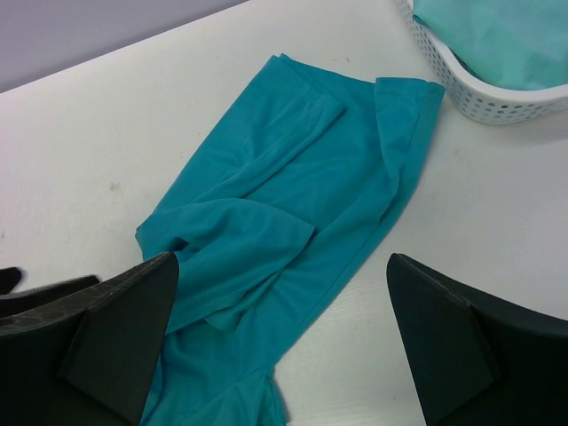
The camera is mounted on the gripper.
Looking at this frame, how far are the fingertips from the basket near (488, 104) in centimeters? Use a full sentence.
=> Right now, the basket is 31.1cm from the gripper tips.
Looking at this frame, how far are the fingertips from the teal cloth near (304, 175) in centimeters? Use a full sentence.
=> Right now, the teal cloth near (304, 175) is 28.1cm from the gripper tips.
